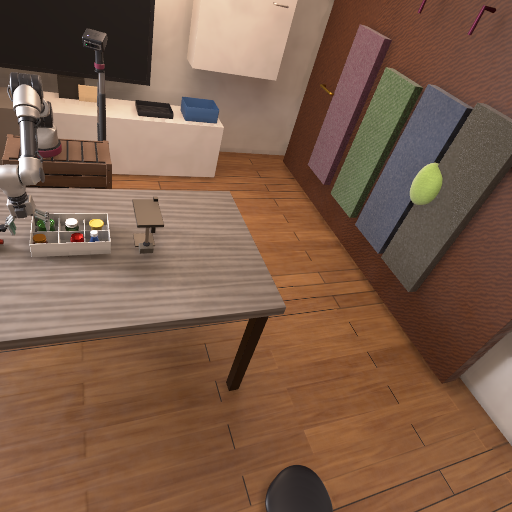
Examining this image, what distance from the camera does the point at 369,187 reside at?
9.972ft

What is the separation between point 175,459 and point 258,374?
667 millimetres

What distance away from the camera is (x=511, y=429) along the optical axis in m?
2.348

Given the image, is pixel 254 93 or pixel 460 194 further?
pixel 254 93

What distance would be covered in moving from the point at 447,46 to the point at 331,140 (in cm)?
118.9

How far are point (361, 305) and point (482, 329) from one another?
0.889 meters

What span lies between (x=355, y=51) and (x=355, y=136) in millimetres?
653

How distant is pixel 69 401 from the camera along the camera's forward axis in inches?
75.29

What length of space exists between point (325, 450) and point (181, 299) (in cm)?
120.7

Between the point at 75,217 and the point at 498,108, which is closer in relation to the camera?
the point at 75,217

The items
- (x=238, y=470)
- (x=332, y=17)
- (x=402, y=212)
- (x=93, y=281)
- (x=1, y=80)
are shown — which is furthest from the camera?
(x=332, y=17)

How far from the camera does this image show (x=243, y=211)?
3.526 m

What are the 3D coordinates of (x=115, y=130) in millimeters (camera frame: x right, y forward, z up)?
(-1173, 3164, 1048)

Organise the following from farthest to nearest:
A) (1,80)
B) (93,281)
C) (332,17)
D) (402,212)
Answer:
(332,17), (1,80), (402,212), (93,281)

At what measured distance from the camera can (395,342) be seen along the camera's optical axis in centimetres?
276.3

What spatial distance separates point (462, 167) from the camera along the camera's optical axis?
2.232 metres

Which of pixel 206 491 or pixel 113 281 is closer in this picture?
pixel 113 281

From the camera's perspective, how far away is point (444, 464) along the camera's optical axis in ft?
7.064

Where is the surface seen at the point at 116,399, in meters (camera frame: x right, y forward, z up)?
(-0.728, 1.976, -0.749)

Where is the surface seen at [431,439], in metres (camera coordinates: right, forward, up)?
(1.043, 2.250, -1.090)

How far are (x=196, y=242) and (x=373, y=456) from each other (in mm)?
1518

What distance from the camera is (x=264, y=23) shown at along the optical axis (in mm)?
3178

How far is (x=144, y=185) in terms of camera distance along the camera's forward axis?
11.312ft
